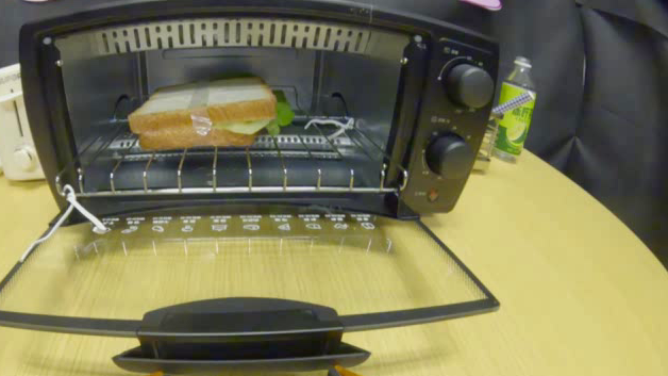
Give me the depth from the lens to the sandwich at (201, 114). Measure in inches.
8.0 in.
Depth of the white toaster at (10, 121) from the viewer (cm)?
21.8 cm.
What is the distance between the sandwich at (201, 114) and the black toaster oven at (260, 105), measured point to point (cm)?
3.9 cm.
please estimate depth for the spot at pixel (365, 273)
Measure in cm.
22.0 cm.
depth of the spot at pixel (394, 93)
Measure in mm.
235 mm.
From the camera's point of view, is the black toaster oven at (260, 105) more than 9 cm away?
Yep.
